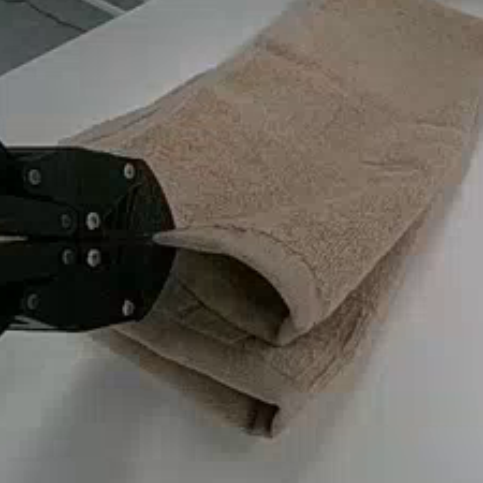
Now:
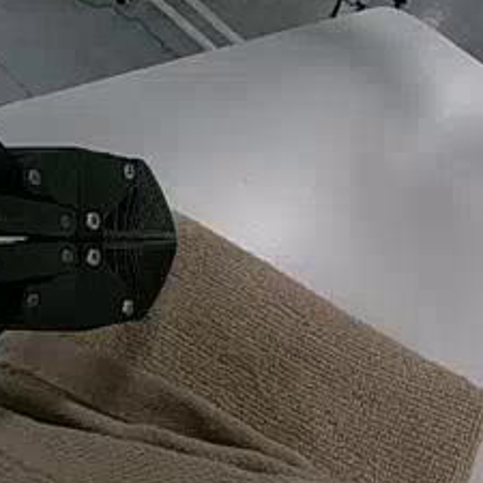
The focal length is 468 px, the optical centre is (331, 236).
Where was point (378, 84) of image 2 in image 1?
out of view
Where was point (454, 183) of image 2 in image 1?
[439, 2]
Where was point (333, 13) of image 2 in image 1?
out of view
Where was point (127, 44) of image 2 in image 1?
[24, 26]
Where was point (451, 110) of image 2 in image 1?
out of view
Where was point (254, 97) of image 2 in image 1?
out of view
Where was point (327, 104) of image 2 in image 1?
out of view
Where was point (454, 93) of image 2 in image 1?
out of view
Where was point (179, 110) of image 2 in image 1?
out of view
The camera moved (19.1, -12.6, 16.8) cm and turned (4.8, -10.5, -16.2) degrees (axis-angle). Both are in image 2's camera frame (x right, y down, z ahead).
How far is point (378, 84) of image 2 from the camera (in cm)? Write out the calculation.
Same point in image 1: out of view, so can't triangulate
Estimated depth: about 38.9 cm
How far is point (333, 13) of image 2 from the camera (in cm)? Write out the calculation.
Same point in image 1: out of view, so can't triangulate
Estimated depth: about 219.8 cm
